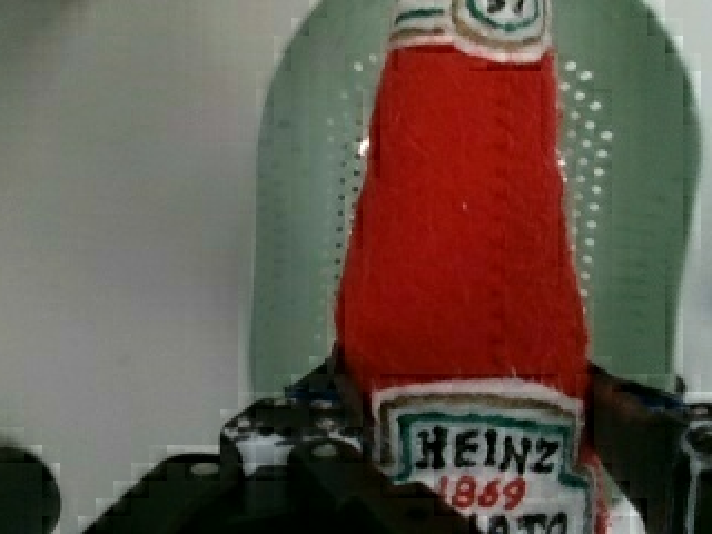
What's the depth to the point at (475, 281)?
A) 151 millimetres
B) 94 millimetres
A) 151 millimetres
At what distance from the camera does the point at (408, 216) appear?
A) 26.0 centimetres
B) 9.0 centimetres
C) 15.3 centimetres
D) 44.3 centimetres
C) 15.3 centimetres
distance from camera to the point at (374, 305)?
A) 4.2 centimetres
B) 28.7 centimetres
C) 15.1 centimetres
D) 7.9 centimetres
C) 15.1 centimetres
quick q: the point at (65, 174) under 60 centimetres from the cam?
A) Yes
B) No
A) Yes
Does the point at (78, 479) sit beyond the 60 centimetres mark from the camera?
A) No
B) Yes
A) No
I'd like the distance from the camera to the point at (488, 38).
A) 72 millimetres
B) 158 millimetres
B) 158 millimetres
